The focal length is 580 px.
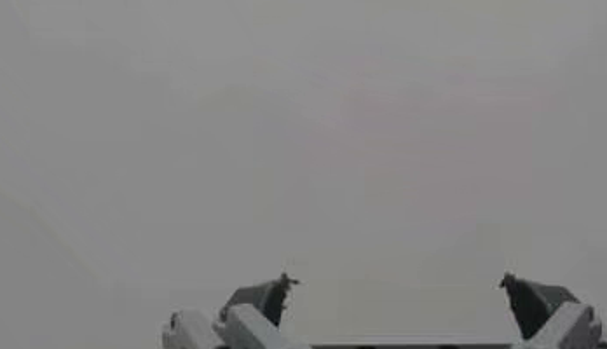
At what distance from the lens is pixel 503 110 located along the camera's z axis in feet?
2.472

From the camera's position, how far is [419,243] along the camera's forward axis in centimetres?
72.0

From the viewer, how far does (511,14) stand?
2.567ft

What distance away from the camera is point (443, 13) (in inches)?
30.86

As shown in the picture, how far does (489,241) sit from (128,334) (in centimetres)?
45.7

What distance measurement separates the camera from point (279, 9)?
788mm

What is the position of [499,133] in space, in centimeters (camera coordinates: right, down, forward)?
(26.5, -5.5, 74.7)

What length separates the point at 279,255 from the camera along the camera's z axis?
2.376 ft

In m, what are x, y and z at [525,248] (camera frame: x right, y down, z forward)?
(0.287, 0.095, 0.714)

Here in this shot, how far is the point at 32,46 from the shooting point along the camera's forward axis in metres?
0.784

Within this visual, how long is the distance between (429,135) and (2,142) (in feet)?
1.785

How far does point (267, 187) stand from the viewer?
0.741m

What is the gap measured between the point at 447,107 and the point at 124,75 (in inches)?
16.82

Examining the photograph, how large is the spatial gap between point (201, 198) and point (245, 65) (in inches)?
7.24

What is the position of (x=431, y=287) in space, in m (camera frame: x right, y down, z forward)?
(0.162, 0.140, 0.709)

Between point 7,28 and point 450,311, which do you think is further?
point 7,28

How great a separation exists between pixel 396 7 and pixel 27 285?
1.935ft

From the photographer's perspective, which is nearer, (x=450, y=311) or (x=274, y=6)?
(x=450, y=311)

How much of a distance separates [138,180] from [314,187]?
0.725 ft

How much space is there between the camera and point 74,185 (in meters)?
0.750
